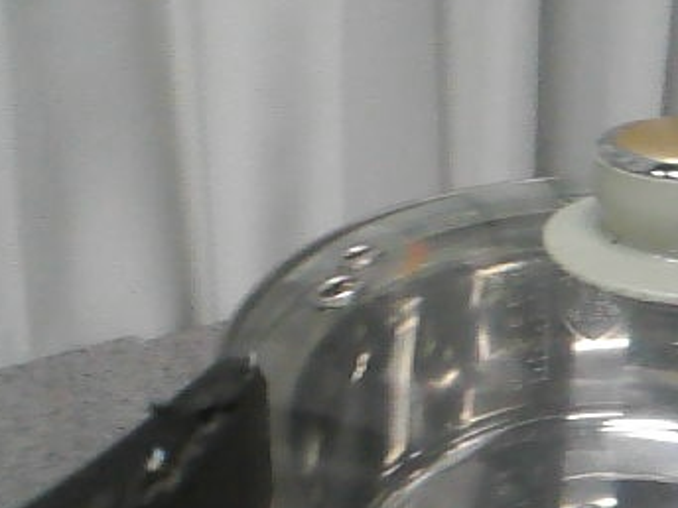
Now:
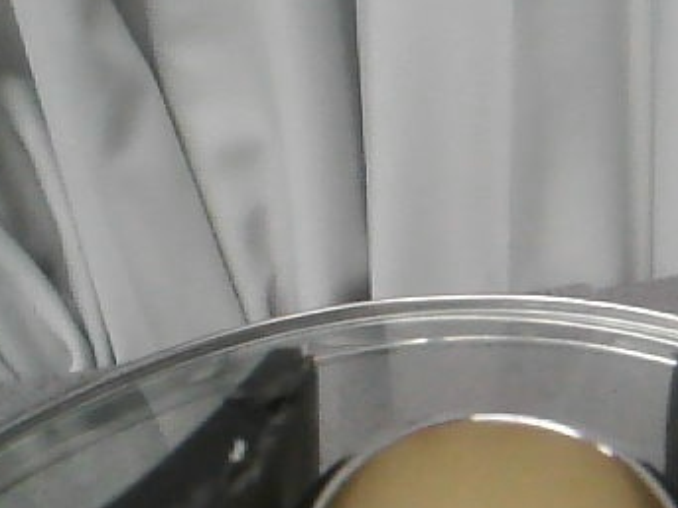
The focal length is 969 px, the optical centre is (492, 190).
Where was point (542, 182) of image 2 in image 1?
[67, 216]
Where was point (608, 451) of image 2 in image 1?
moved
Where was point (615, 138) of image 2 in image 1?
[157, 165]
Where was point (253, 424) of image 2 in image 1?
on the gripper
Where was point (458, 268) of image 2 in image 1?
out of view
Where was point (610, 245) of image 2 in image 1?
[161, 288]
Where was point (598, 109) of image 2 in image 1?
[131, 131]
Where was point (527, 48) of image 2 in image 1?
[28, 56]
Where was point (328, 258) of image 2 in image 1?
out of view
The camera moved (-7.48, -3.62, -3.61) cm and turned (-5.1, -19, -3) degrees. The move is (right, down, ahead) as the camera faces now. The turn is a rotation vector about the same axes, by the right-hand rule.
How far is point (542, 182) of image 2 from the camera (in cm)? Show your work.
Match in image 1: (67, 216)
Lens distortion: small
Corrected for the turn = (67, 216) rotated by (5.1, 19, 3) degrees = (414, 118)
Disparity in x = 414 - 542 = -128 px
Pixels from centre = 414 - 492 = -78 px
Depth = (focal length · move right - pixels from centre · move ahead) / disparity = (969 · (-7.48) - (-78) · (-3.61)) / (-128) = (-7248.12 - 281.58) / (-128) = -7529.7 / (-128) = 58.8 cm
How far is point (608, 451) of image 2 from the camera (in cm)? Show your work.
Match in image 1: it moved, so can't triangulate
Depth ≈ 10.2 cm
